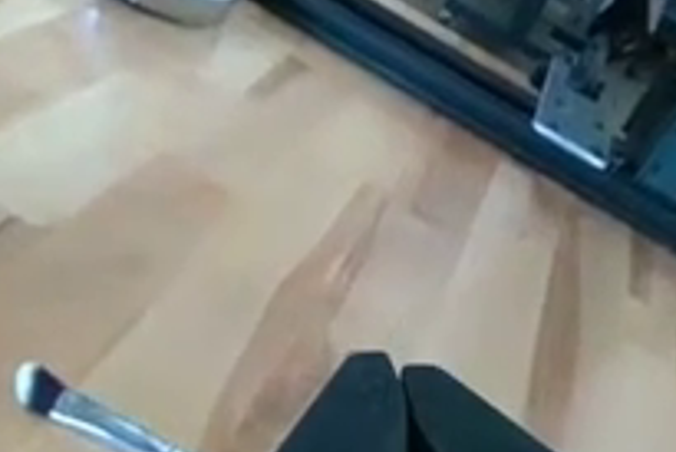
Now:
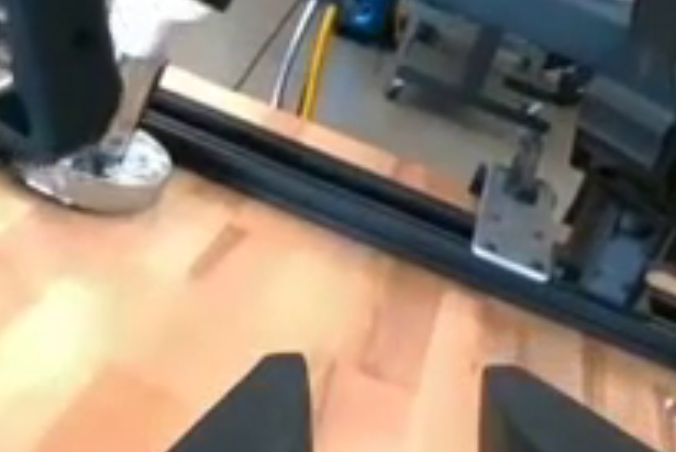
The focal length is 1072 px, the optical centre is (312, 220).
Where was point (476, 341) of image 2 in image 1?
[526, 213]
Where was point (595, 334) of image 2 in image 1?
[644, 231]
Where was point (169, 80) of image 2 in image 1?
out of view
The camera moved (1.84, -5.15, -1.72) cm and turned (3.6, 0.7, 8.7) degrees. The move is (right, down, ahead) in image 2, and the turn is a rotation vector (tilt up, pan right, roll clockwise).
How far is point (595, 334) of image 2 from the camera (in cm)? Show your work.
Same point in image 1: (644, 231)
Lens distortion: small
Corrected for the turn = (644, 231) rotated by (-3.6, -0.7, -8.7) degrees = (633, 249)
Parallax in y = 249 − 334 = -85 px
Pixels from centre = 249 − 220 = 29 px
Depth = (focal length × move down − pixels from centre × move ahead) / parallax = (1072 × (-5.15) − 29 × (-1.72)) / (-85) = (-5520.8 − (-49.88)) / (-85) = -5470.92 / (-85) = 64.4 cm
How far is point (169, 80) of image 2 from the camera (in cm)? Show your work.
Same point in image 1: out of view, so can't triangulate
Depth ≈ 77.0 cm
